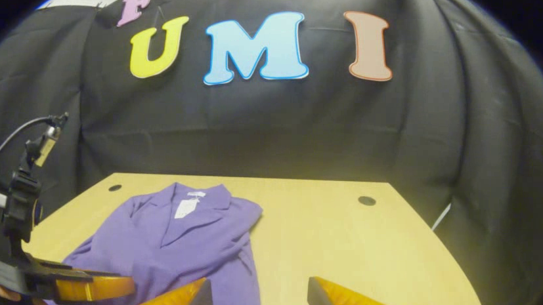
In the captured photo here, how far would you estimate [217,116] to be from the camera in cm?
69.6

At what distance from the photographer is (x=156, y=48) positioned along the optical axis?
66.9 cm

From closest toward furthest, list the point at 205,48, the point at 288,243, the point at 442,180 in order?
1. the point at 288,243
2. the point at 442,180
3. the point at 205,48

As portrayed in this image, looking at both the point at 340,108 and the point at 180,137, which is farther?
the point at 180,137

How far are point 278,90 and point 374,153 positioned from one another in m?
0.39

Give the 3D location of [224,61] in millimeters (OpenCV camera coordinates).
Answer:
(-153, -361, 649)

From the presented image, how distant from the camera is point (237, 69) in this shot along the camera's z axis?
0.65m

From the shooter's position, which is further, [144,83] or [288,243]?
[144,83]

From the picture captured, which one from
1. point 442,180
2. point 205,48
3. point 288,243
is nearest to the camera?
point 288,243

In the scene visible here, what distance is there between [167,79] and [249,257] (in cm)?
73.7

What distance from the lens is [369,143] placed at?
25.48 inches

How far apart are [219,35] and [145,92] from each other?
0.38 meters

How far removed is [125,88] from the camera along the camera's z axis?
0.71 metres

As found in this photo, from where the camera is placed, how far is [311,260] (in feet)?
1.06

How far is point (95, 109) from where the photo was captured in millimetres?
751

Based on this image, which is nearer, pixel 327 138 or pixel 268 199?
pixel 268 199

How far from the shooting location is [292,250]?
35.1cm

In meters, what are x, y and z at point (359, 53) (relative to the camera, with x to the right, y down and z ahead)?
(0.280, -0.375, 0.570)

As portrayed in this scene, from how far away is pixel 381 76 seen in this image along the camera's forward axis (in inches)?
22.72

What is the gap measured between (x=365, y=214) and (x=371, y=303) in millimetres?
434

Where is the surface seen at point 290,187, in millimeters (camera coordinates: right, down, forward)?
(59, 121, 631)

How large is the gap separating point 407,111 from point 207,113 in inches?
26.56

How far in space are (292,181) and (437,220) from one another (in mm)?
580
